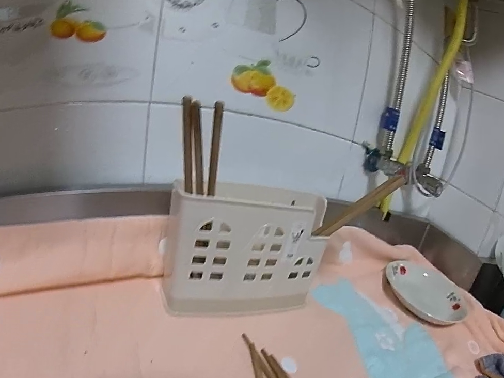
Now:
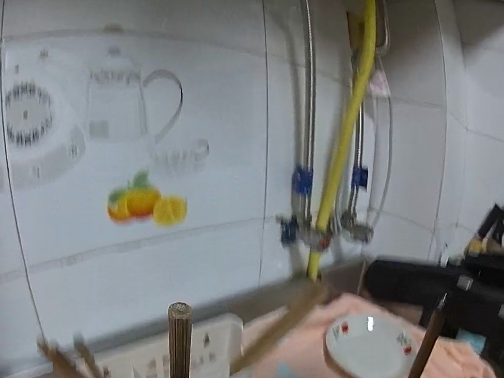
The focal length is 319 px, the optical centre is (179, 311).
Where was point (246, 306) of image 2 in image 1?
hidden
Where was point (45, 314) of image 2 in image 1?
[153, 145]
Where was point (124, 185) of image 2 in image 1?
[248, 64]
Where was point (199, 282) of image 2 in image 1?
[289, 170]
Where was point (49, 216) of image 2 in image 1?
[183, 65]
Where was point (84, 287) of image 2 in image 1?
hidden
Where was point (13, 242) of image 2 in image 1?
[147, 75]
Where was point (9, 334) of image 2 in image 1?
[113, 154]
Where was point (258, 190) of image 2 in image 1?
[352, 113]
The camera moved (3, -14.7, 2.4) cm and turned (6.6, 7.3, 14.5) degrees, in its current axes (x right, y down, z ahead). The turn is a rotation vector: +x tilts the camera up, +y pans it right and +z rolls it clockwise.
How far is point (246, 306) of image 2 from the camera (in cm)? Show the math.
Same point in image 1: hidden, so can't triangulate
Depth by eye ≈ 47.2 cm
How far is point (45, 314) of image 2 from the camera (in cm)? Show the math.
Same point in image 1: (153, 145)
Lens distortion: too large to triangulate
Depth by eye ≈ 34.2 cm
